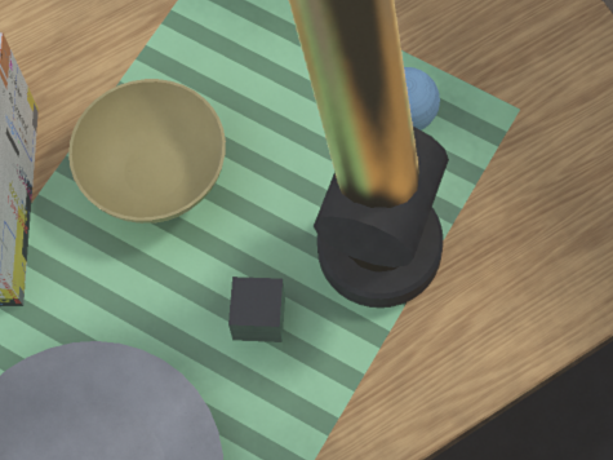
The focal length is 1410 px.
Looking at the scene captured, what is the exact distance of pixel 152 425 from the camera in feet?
4.32

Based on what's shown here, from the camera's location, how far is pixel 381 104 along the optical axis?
1.04 meters

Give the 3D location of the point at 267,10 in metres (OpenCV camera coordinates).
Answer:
(-0.041, -0.231, 1.486)

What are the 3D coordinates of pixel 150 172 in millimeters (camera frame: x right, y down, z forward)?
(-156, -58, 1416)

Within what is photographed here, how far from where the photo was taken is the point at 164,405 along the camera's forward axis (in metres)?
1.32

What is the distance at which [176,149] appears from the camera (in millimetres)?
1424

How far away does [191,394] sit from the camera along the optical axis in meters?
1.31

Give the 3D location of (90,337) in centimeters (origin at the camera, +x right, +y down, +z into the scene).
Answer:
(-20.6, 10.3, 135.7)

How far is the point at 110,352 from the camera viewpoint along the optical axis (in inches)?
52.35

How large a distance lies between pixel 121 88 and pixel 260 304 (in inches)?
10.38

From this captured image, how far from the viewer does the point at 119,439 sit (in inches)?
51.77

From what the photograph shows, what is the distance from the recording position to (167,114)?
1.42 metres

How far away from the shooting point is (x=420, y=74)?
138.4 centimetres
